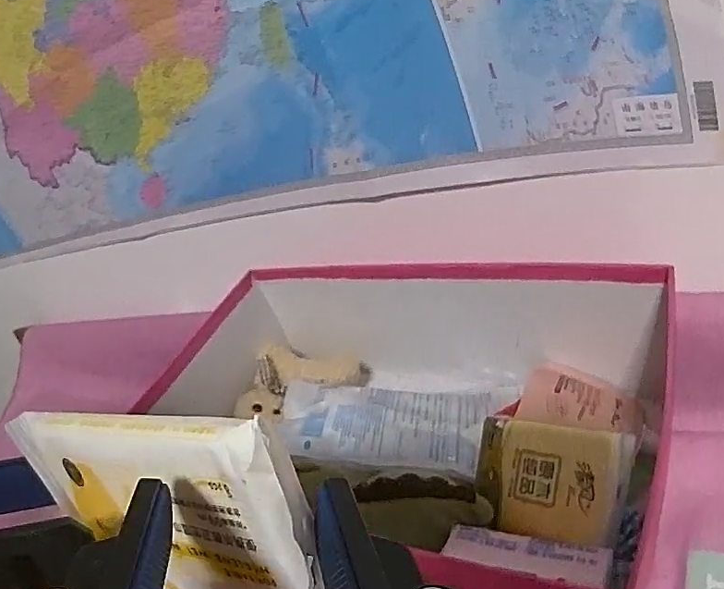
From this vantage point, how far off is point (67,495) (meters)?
0.15 m
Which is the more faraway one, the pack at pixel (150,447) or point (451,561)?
point (451,561)
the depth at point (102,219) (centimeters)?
50 cm
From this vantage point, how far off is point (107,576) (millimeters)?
78 mm
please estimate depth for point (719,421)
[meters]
0.29 m
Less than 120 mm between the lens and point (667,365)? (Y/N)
N
